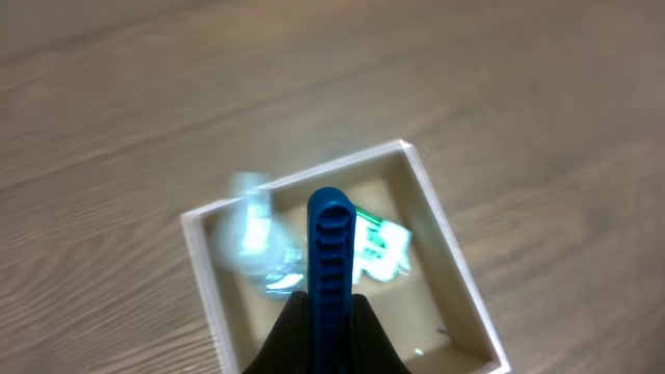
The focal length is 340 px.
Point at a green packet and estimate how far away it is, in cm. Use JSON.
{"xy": [381, 239], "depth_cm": 32.6}
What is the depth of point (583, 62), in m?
0.421
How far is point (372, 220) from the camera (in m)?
0.332
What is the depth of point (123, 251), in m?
0.348
